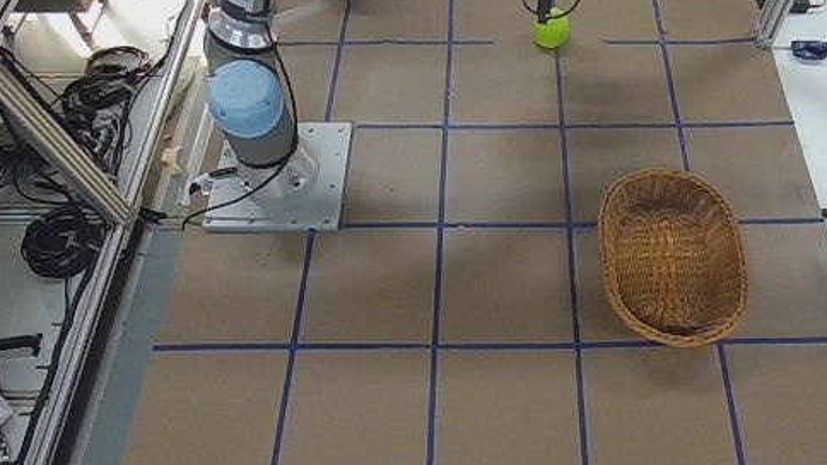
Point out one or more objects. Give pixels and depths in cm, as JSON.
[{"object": "coiled black cables", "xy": [58, 243], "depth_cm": 198.8}]
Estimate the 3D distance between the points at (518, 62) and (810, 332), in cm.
80.7
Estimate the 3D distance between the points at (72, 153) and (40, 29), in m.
1.070
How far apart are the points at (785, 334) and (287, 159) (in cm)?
91.6
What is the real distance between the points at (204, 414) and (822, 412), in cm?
98.4
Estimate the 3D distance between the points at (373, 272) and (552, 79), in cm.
58.2
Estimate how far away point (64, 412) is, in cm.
171.1
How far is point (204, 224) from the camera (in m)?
1.179
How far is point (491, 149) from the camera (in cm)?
126.9
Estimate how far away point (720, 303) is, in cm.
105.7
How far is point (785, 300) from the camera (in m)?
1.097
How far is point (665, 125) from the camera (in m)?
1.301
